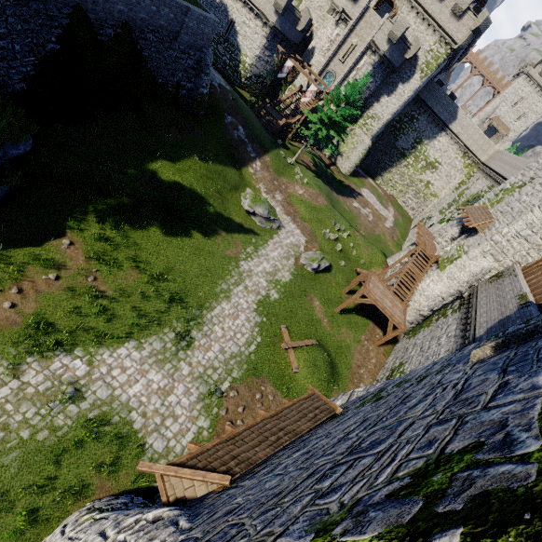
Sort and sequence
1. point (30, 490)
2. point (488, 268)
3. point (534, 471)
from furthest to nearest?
1. point (488, 268)
2. point (30, 490)
3. point (534, 471)

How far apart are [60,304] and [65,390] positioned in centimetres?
340

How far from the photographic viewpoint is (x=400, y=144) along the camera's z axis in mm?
50622

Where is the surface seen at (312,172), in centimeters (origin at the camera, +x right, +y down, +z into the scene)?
(519, -1226, 3733)

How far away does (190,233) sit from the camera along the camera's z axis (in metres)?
18.5

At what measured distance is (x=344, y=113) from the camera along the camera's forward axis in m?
30.5

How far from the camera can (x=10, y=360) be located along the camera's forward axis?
32.2 ft

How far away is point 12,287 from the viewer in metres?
11.1

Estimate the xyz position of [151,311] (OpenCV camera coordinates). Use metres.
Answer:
(-5.51, 1.87, 13.81)

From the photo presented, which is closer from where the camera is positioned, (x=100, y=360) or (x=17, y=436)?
(x=17, y=436)

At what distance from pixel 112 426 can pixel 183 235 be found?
10791 mm

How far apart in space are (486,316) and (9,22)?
2554cm

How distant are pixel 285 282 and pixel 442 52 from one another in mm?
38706

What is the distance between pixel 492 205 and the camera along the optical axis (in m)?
25.1

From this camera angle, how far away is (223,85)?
30.1 m

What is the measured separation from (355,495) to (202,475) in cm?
490

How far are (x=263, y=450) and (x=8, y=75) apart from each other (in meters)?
18.2

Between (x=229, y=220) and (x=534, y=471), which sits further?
(x=229, y=220)

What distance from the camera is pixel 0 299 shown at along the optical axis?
10662 mm

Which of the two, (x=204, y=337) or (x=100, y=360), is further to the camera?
(x=204, y=337)

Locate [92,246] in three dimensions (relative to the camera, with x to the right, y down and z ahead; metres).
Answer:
(-8.28, -1.14, 14.03)

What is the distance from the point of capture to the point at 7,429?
8826 millimetres

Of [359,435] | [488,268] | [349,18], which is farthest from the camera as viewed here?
[349,18]
